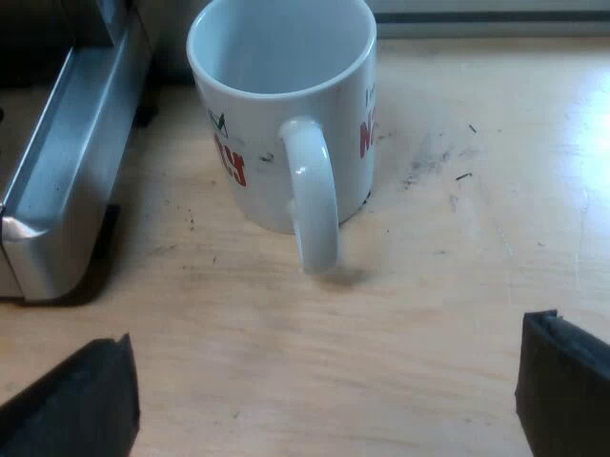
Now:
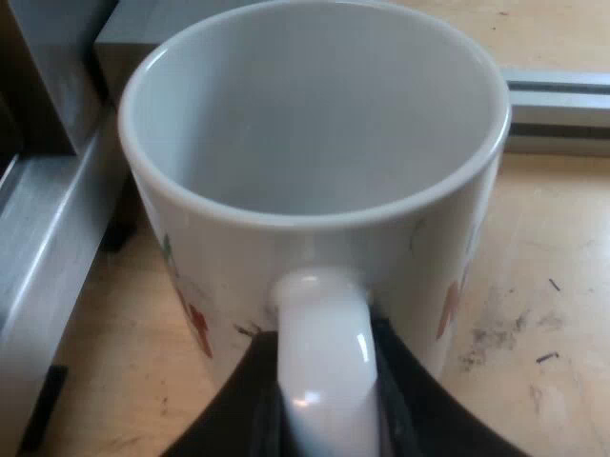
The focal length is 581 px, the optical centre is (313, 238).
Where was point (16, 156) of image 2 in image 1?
[71, 49]
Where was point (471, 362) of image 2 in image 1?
[409, 183]
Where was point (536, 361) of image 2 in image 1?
[455, 179]
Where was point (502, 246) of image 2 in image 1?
[436, 105]
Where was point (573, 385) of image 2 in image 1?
[480, 192]
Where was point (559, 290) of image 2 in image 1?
[476, 132]
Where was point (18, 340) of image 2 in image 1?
[90, 171]
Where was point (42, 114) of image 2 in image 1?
[85, 15]
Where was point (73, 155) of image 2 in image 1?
[112, 46]
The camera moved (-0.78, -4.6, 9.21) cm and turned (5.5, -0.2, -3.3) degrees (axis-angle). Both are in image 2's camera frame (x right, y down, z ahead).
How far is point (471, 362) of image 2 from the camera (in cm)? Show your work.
Match in image 1: (409, 183)
Lens distortion: small
Corrected for the turn = (409, 183) rotated by (-5.5, 0.2, 3.3) degrees = (412, 245)
Shift in y = 245 - 362 = -117 px
Pixels from centre = 245 - 238 = 7 px
Depth = (focal length * move down - pixels from centre * move ahead) / shift = (581 * (-4.6) - 7 * 9.21) / (-117) = (-2672.6 - 64.47) / (-117) = -2737.07 / (-117) = 23.4 cm
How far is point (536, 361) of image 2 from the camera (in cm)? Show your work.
Match in image 1: (455, 179)
Lens distortion: small
Corrected for the turn = (455, 179) rotated by (-5.5, 0.2, 3.3) degrees = (458, 243)
Shift in y = 243 - 361 = -118 px
Pixels from centre = 243 - 238 = 5 px
Depth = (focal length * move down - pixels from centre * move ahead) / shift = (581 * (-4.6) - 5 * 9.21) / (-118) = (-2672.6 - 46.05) / (-118) = -2718.65 / (-118) = 23.0 cm
